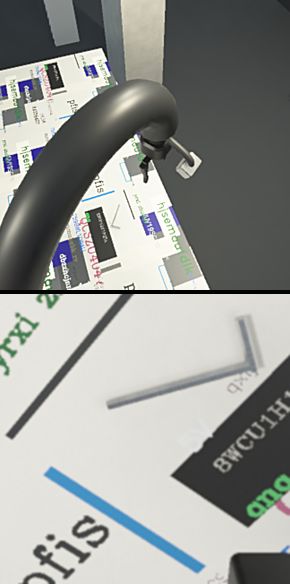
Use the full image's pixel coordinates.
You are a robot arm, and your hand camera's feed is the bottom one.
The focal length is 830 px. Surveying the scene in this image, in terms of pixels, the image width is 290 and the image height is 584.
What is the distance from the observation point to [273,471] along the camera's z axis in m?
0.429

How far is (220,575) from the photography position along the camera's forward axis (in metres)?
0.463

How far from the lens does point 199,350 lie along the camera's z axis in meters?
0.393

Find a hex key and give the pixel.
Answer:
(199, 379)

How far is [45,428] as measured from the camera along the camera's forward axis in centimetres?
41.2
